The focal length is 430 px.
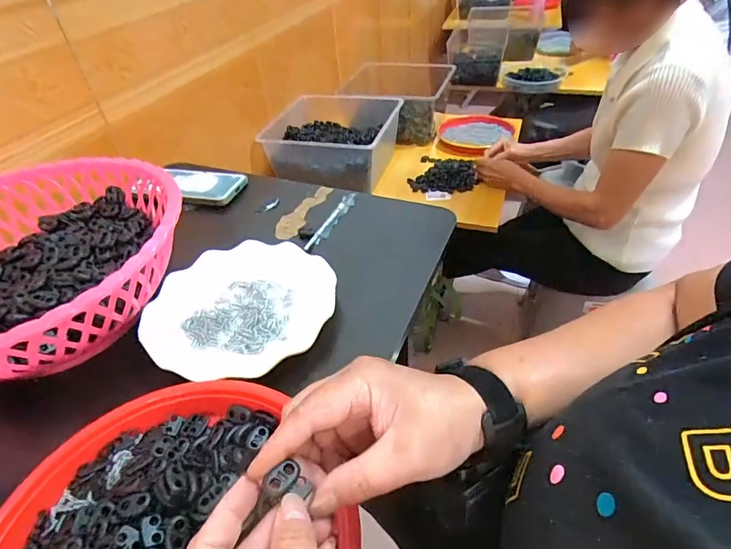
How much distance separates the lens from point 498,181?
1030mm

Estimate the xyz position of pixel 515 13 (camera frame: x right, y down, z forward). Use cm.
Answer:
(75.5, -131.6, 218.1)

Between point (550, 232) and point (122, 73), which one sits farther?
point (550, 232)

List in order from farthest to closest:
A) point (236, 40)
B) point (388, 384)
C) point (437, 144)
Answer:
point (437, 144)
point (236, 40)
point (388, 384)

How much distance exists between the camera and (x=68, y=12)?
22.63 inches

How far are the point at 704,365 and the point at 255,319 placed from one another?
35.6cm

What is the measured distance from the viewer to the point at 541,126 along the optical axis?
5.112 feet

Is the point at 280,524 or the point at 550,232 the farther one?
the point at 550,232

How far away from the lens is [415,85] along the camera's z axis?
1.514 meters

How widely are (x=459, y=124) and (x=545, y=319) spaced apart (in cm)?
65.6

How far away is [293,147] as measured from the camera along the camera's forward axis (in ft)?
3.216

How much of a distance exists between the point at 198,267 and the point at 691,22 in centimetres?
87.1

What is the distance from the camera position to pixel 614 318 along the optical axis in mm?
346

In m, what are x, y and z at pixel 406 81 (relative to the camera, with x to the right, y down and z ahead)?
(0.141, -0.665, 1.489)

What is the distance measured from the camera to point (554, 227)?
101.7 centimetres

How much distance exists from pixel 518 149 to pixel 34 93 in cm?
96.7

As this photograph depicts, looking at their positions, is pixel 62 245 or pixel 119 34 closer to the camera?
pixel 62 245

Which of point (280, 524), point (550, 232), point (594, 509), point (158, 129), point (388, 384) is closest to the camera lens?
point (594, 509)

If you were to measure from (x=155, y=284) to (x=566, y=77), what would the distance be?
1.602 metres

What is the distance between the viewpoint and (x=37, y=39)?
0.545m

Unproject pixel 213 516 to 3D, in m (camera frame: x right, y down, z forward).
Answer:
(-0.075, 0.120, 0.214)

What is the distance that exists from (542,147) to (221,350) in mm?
963

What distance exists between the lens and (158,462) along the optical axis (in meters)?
0.316
